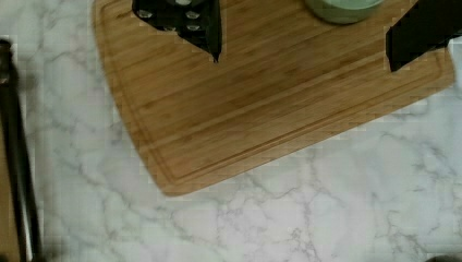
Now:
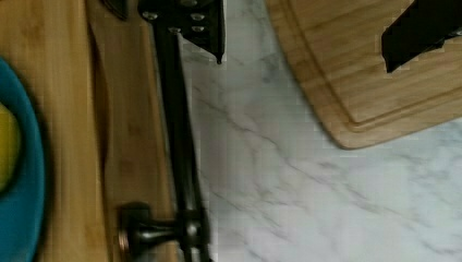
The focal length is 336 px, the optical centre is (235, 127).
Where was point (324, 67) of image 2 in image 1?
[153, 135]
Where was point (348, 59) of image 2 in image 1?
[170, 129]
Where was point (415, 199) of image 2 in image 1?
[219, 230]
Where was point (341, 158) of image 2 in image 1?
[169, 203]
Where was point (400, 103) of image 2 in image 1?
[206, 162]
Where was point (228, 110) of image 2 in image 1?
[83, 168]
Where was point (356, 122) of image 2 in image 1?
[176, 177]
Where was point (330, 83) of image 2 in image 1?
[158, 148]
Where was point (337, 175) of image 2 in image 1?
[166, 216]
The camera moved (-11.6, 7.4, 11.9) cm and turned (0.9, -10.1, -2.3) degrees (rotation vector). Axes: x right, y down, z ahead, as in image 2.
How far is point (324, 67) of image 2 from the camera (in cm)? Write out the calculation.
Match in image 1: (153, 135)
Lens distortion: small
With the camera's turn undone = (153, 135) rotated by (-0.9, 10.1, 2.3) degrees = (213, 138)
Shift in x = 213 - 324 = -111 px
Pixels from centre = 213 - 235 = -22 px
Depth = (focal length * move right - pixels from centre * move ahead) / shift = (336 * (-11.6) - (-22) * 11.9) / (-111) = (-3897.6 - (-261.8)) / (-111) = -3635.8 / (-111) = 32.8 cm
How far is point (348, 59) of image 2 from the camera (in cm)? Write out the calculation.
Match in image 1: (170, 129)
Lens distortion: small
With the camera's turn undone = (170, 129) rotated by (-0.9, 10.1, 2.3) degrees = (230, 133)
Shift in x = 230 - 348 = -118 px
Pixels from centre = 230 - 235 = -5 px
Depth = (focal length * move right - pixels from centre * move ahead) / shift = (336 * (-11.6) - (-5) * 11.9) / (-118) = (-3897.6 - (-59.5)) / (-118) = -3838.1 / (-118) = 32.5 cm
